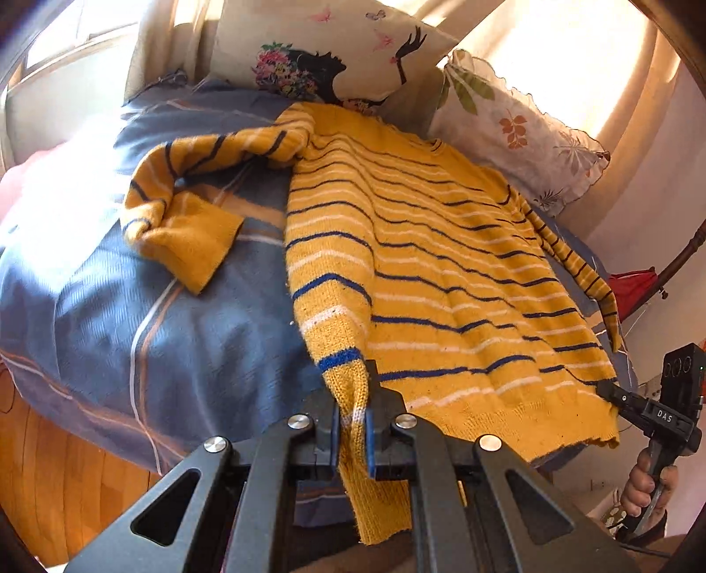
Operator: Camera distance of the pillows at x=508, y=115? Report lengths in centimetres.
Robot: 37.7 cm
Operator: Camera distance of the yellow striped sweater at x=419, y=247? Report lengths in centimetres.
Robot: 24.0 cm
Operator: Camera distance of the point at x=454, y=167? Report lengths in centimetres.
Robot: 41.2 cm
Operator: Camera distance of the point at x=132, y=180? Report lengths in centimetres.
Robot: 14.3 cm
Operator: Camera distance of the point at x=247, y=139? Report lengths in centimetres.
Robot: 18.2 cm
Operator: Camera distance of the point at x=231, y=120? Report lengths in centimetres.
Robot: 29.6 cm
